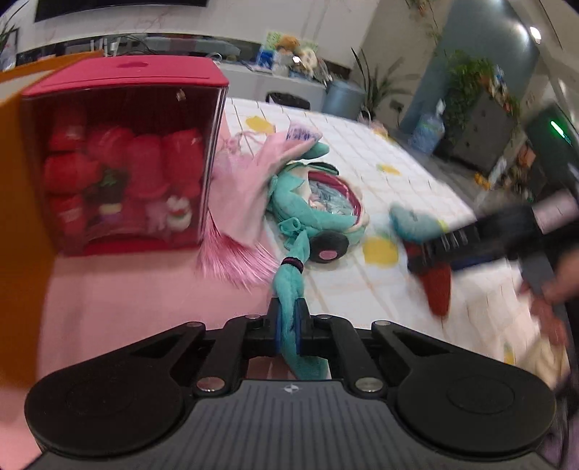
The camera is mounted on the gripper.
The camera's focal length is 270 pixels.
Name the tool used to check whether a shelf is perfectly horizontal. A spirit level
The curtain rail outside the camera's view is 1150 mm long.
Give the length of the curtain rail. The curtain rail is 1150 mm long.
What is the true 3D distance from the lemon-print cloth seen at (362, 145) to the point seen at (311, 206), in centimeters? around 32.5 cm
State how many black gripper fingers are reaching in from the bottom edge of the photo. Two
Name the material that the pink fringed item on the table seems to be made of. Fabric
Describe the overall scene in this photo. A black gripper reaches over a table covered with a pale cloth that has yellow prints, with a bundle of teal and pink fabric items in front of it. A box with a red rim and red contents stands on the left, and a hand holds another dark device on the right. Plants and other household things are blurred in the background.
